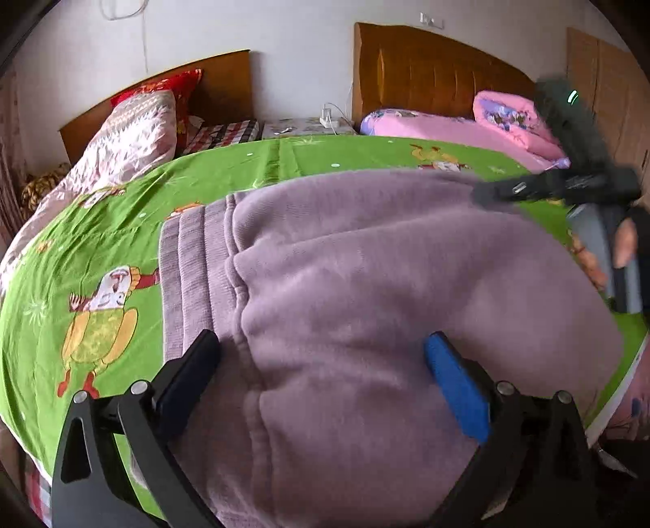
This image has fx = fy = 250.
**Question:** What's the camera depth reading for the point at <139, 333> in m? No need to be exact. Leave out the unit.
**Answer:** 0.16

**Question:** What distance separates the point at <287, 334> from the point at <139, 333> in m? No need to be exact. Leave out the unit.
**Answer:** 0.14

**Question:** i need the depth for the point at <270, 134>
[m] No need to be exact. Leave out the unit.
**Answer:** 1.13

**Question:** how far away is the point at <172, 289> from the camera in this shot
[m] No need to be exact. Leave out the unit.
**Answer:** 0.13

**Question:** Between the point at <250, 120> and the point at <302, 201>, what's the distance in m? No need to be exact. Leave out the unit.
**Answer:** 1.43

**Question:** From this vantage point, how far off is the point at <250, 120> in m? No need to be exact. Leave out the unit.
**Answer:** 1.25

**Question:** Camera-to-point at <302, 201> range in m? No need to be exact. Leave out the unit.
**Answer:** 0.15

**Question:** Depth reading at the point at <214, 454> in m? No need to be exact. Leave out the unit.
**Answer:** 0.07

